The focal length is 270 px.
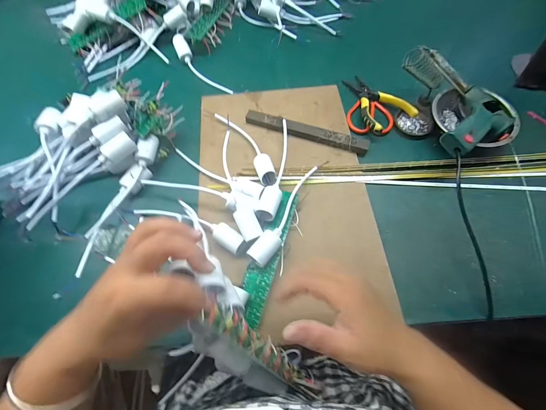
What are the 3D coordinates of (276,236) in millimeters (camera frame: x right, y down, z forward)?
(5, 42, 357)

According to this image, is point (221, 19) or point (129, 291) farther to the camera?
point (221, 19)

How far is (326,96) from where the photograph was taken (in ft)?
1.650

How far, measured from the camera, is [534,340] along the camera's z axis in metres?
1.007

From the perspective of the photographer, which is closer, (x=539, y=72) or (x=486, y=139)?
(x=486, y=139)

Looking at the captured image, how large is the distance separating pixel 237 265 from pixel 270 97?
0.321 meters

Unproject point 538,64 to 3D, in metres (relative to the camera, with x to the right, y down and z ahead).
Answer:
(0.453, -0.240, 0.458)

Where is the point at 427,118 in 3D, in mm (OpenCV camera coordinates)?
(269, -150, 467)

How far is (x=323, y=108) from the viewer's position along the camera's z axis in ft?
1.609

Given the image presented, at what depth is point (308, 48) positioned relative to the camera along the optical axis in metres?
0.564

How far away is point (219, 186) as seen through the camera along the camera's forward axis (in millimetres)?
432

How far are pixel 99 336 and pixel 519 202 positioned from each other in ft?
1.659

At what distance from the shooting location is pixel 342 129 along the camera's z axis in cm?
46.7

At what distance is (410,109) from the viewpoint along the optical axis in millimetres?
457

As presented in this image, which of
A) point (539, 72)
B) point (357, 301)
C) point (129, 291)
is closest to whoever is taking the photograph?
point (129, 291)

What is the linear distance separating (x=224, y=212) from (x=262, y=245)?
0.322 ft

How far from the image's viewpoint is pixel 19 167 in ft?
1.371

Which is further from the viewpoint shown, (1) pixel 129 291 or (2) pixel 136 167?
(2) pixel 136 167

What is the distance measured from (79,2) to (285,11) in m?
0.419

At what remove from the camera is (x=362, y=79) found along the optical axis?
1.729ft

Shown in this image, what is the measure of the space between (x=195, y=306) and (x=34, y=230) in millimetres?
342

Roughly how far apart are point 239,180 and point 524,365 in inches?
55.13

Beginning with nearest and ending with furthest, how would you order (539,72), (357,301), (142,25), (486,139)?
(357,301) < (486,139) < (539,72) < (142,25)
